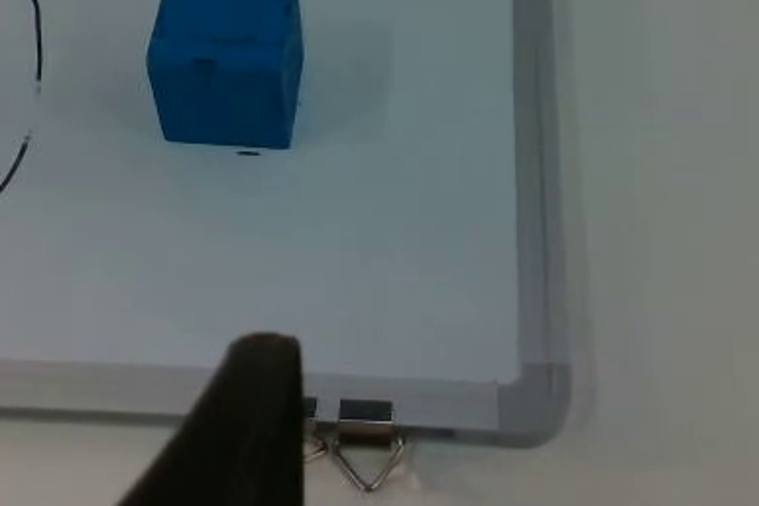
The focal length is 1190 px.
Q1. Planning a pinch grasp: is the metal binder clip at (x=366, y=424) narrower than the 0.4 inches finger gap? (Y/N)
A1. N

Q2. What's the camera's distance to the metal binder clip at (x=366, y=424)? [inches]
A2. I'd estimate 15.3 inches.

